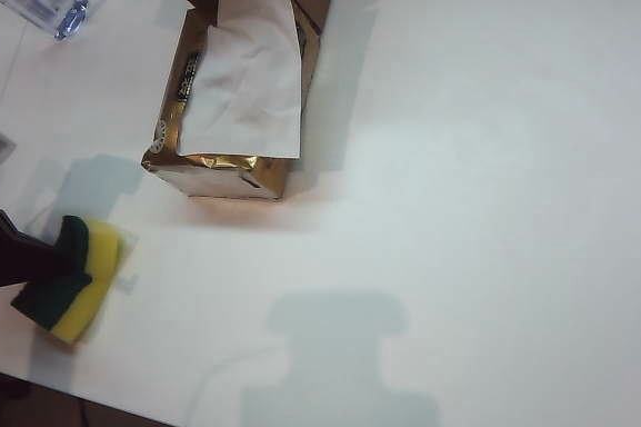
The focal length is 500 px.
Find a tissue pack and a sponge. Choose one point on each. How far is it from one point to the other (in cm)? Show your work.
Tissue pack: at (200, 175), depth ≈ 36.7 cm
Sponge: at (62, 303), depth ≈ 43.6 cm
Offset in the image plane ≈ 16.8 cm
Depth offset = 43.6 - 36.7 = 6.9 cm
Distance = sqrt(offset in the image plane^2 + depth offset^2) = sqrt(16.8^2 + 6.9^2) = 18.2 cm
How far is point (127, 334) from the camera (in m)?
0.418
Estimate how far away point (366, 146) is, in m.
0.361
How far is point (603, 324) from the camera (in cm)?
26.5
